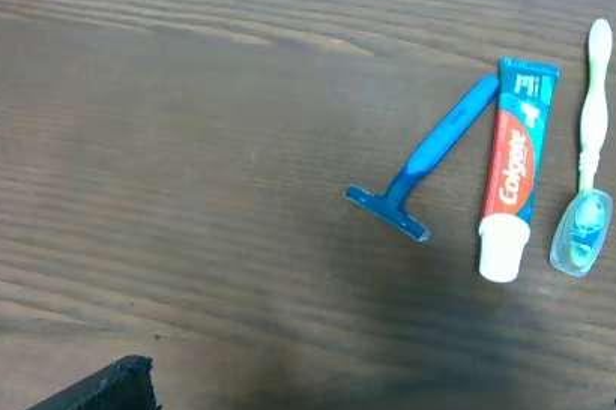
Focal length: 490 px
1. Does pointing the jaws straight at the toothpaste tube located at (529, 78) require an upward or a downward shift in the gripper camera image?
Up
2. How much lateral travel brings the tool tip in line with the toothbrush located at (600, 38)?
Right by 13.7 centimeters
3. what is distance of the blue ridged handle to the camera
23.4 centimeters
